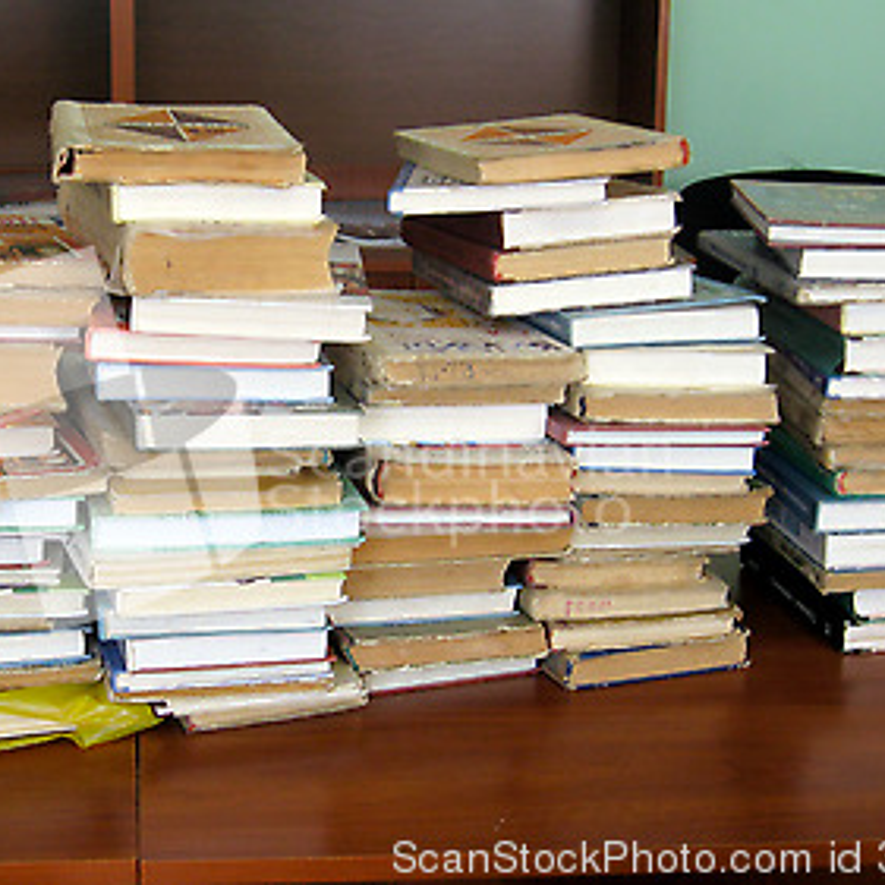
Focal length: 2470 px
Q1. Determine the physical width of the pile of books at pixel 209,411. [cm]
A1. Approximately 19.6 centimeters

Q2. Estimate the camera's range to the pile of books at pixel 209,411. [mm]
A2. Approximately 1870 millimeters

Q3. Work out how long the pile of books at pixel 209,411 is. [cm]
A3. Approximately 46.6 centimeters

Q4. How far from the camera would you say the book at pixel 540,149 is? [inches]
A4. Approximately 78.7 inches

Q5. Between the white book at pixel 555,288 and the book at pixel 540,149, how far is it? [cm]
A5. Approximately 11.3 centimeters

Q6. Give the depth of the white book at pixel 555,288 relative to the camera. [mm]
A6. Approximately 1999 millimeters

